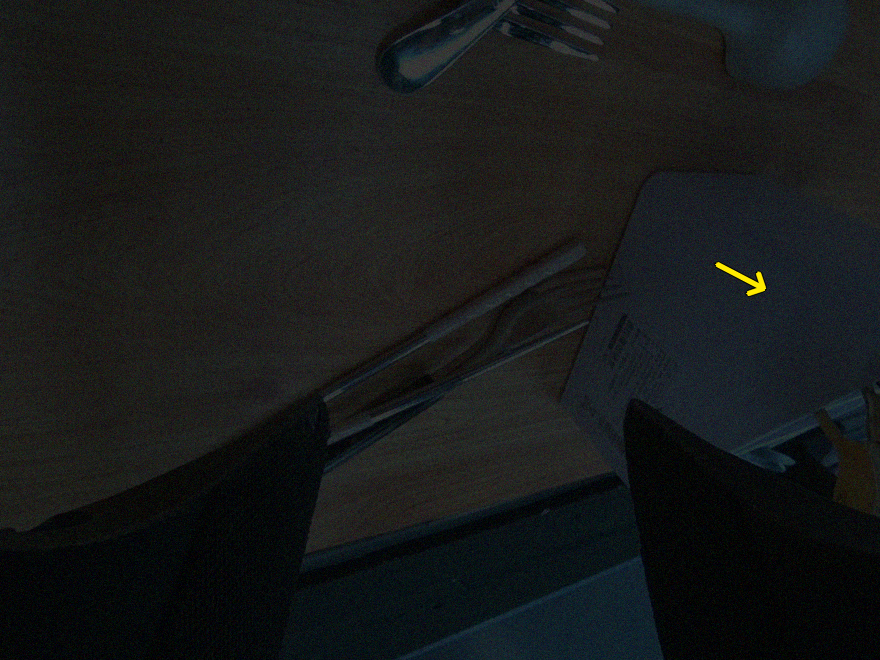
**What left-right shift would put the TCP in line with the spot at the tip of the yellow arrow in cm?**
10.8 right

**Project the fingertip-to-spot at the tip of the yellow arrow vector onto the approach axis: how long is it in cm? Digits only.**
7.6

